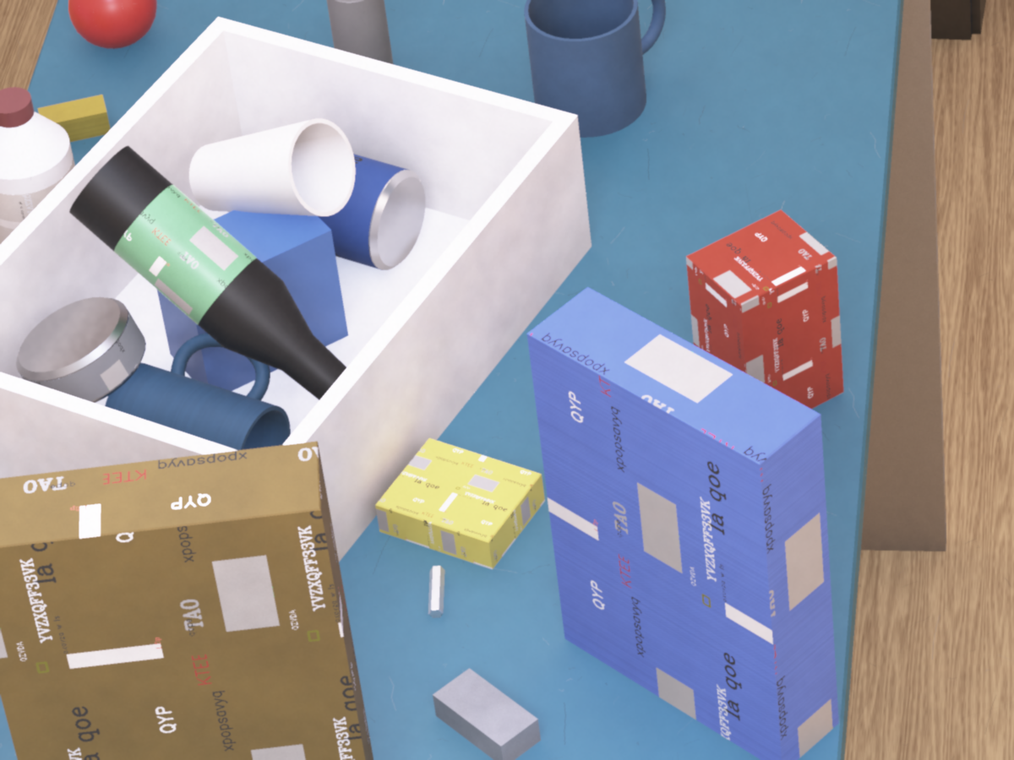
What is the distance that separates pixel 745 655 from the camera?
2.385 metres

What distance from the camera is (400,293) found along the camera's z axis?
2.801 metres

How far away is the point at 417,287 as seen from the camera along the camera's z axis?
262.4 centimetres

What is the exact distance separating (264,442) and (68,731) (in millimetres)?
390

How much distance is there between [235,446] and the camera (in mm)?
2614

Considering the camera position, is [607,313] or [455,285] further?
[455,285]

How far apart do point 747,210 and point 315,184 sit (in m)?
0.324

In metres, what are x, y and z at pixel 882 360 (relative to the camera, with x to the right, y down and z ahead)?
(0.335, -0.018, 3.507)

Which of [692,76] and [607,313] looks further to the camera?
[692,76]

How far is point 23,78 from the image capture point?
4340 mm

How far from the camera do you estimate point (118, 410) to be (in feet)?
8.705

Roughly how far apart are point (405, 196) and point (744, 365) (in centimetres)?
31.9

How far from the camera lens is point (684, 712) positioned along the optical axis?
2476mm

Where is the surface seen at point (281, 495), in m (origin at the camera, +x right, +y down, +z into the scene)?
(-0.128, 0.066, 2.241)

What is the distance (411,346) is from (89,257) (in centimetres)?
29.2

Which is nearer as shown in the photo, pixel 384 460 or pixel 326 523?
pixel 326 523

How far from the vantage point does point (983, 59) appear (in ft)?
13.783
